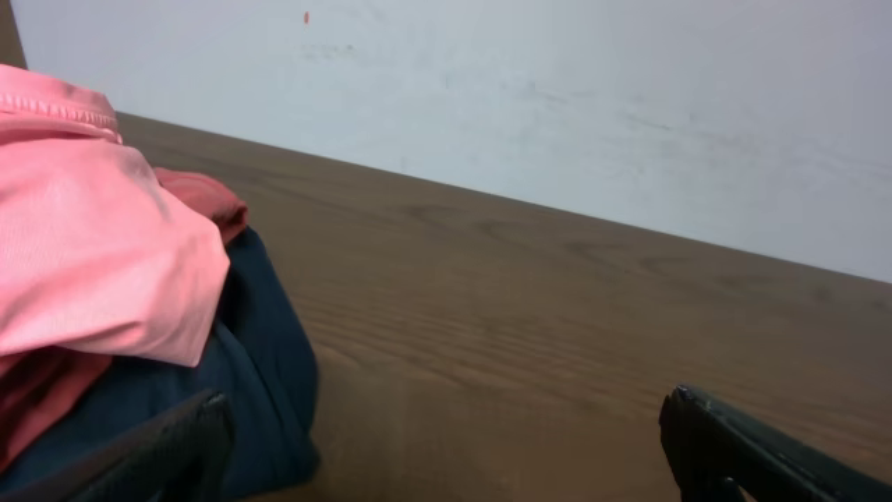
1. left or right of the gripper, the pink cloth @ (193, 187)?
Left.
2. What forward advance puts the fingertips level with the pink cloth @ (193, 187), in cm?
19.9 centimeters.
